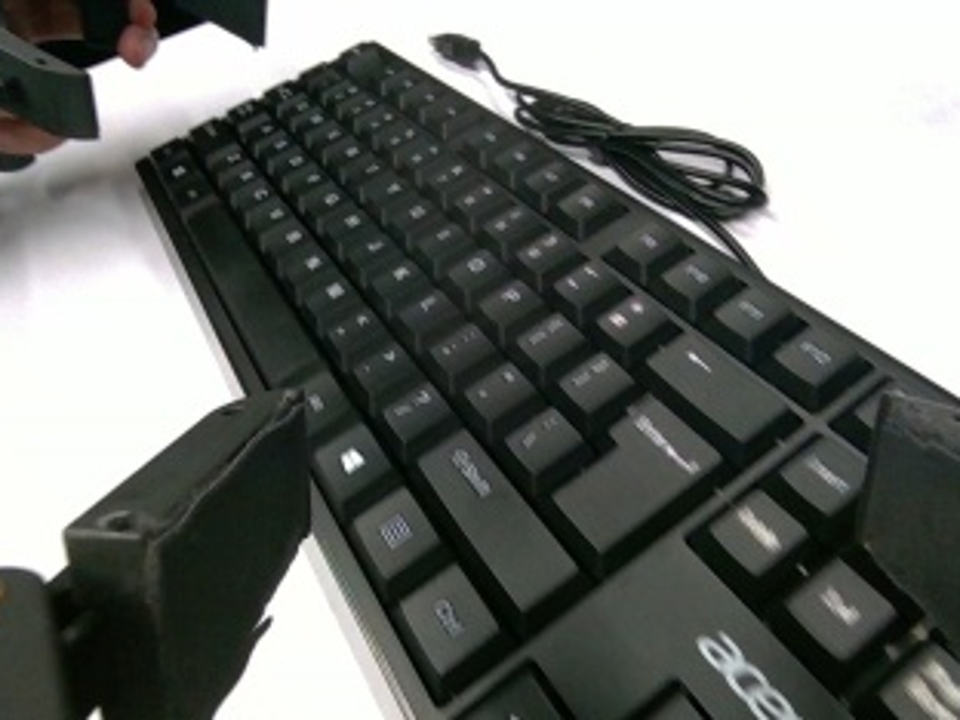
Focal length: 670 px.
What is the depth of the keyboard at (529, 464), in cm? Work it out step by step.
Physical size ≈ 12.9 cm
Edge pixels: (330, 562), (828, 318)
Apparent size = √((828 − 330)² + (562 − 318)²) = 555 px
Distance from the camera = focal length × physical size ÷ apparent size = 670 × 12.9 ÷ 555 = 15.6 cm
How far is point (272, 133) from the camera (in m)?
0.281
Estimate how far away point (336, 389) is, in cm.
17.7
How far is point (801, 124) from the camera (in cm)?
24.2
